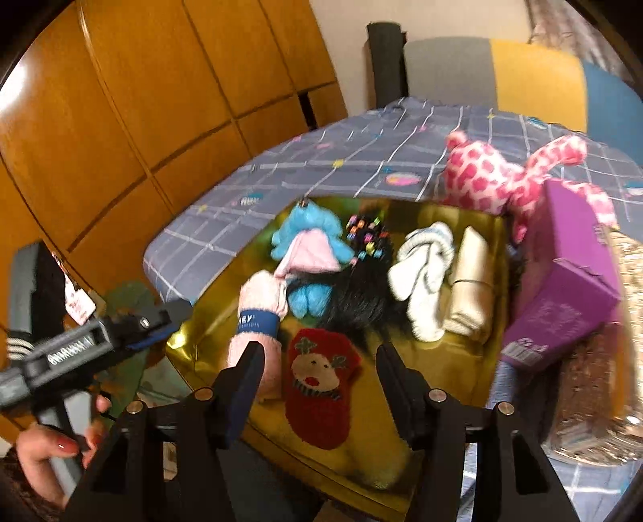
[request] Tell me the distance from the camera to the white sock at (422,272). I need it in centimetres. Tell me briefly.
[reply] Maybe 20 cm.
[request] distance from camera to the wooden wardrobe at (141,121)? I need it in centimetres. Tell me briefly.
[reply] Looks like 50 cm.
[request] How far from the camera would you say the red reindeer sock at (322,385) is? I need it in centimetres. Tell me briefly.
[reply] Roughly 17 cm.
[request] If you measured straight from the red reindeer sock at (322,385) to the wooden wardrobe at (141,121) with a ruler, what would you get? I need it in centimetres. Tell me briefly.
[reply] Around 88 cm.
[request] Checking: how far is the blue teddy at (310,237) from my camera right now? I need it in centimetres. Tell me briefly.
[reply] Around 28 cm.
